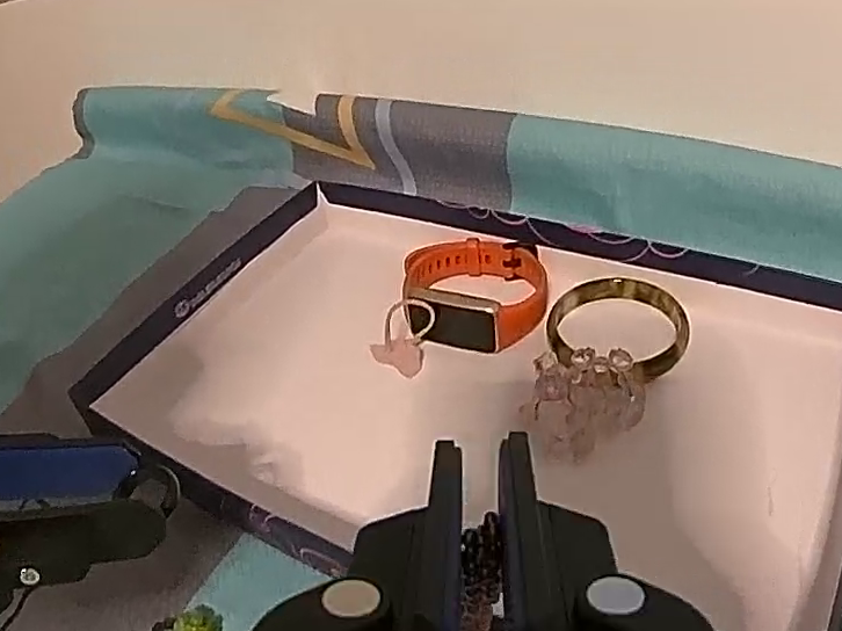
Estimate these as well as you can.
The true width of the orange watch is 6 cm.
